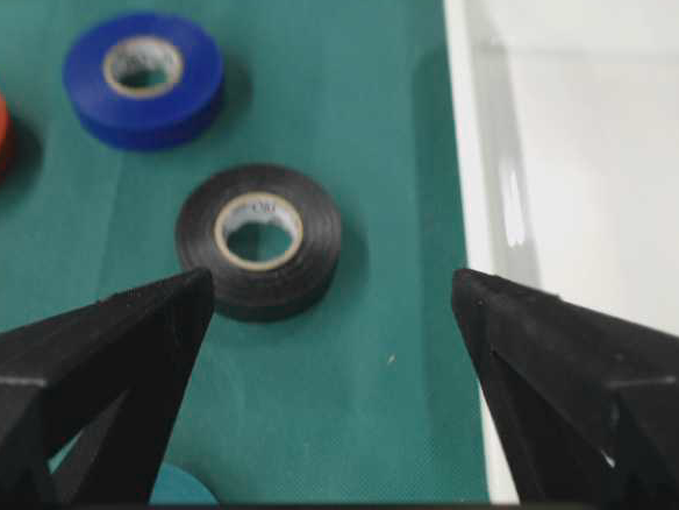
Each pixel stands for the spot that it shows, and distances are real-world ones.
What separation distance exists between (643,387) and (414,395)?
0.731 feet

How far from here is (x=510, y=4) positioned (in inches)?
15.34

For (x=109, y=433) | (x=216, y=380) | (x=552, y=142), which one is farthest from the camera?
(x=552, y=142)

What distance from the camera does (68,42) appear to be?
15.29 inches

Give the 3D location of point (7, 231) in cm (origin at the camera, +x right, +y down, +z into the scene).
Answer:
(-14.6, -1.0, 33.1)

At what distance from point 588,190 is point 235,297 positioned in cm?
17.7

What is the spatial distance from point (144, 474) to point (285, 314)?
7.57 inches

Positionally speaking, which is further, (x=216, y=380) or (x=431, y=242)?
(x=431, y=242)

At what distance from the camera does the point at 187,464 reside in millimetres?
286

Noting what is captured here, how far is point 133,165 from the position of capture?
0.352 meters

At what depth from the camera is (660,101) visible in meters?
0.391

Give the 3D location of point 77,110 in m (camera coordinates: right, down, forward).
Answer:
(-0.120, -0.066, 0.347)

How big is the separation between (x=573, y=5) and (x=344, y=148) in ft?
0.473

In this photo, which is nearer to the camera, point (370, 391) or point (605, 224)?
point (370, 391)

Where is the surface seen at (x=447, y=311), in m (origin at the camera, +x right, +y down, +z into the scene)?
(0.046, 0.024, 0.323)

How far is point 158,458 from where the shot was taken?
0.127m

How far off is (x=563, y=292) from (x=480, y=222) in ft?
0.207

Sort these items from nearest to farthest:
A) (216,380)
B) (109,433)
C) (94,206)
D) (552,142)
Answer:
1. (109,433)
2. (216,380)
3. (94,206)
4. (552,142)

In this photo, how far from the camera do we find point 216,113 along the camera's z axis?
1.207ft

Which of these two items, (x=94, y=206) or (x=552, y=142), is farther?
(x=552, y=142)

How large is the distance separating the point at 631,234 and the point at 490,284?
0.239m

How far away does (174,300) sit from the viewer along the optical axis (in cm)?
13.1

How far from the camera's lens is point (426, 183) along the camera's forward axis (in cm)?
35.6
